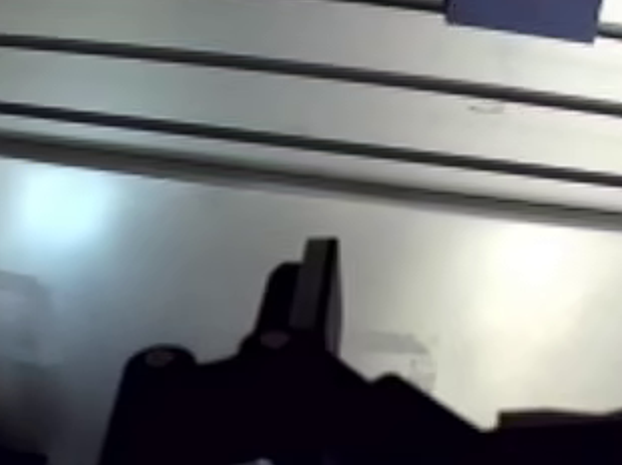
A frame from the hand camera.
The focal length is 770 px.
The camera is 17 inches above the table.
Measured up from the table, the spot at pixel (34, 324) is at 0 inches.
